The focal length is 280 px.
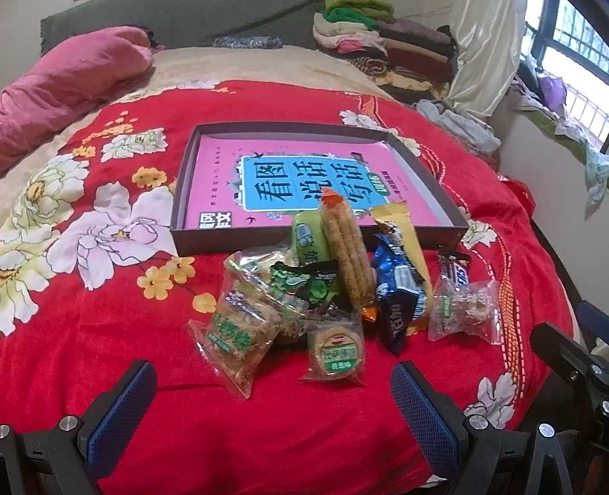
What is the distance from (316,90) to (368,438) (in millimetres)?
721

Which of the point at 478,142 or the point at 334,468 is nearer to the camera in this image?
the point at 334,468

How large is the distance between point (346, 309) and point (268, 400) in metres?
0.084

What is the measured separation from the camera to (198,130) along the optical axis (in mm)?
351

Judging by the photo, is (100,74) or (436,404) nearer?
(436,404)

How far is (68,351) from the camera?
150mm

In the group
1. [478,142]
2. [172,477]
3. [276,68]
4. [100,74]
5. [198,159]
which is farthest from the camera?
[478,142]

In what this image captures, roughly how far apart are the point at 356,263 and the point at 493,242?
0.818 feet

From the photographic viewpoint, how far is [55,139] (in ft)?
1.370

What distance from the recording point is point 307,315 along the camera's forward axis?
7.18 inches

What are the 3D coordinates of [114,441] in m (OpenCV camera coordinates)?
(-0.057, 0.057, 0.055)

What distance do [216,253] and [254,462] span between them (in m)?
0.161

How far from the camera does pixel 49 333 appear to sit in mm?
151

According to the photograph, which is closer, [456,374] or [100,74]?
[456,374]

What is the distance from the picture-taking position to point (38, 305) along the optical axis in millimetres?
158

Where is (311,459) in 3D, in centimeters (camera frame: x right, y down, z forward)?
(0.8, 13.4, 14.2)

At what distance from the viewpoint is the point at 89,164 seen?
0.282 metres

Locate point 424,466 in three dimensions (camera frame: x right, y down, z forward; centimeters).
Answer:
(9.7, 15.9, 14.9)

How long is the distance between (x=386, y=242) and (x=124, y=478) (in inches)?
9.98

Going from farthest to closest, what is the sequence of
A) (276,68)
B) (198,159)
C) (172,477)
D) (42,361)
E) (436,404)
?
(276,68), (198,159), (42,361), (172,477), (436,404)

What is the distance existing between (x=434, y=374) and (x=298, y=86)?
0.693 metres

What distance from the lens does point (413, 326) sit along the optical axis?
8.55 inches

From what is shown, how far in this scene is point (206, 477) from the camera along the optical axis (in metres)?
0.122
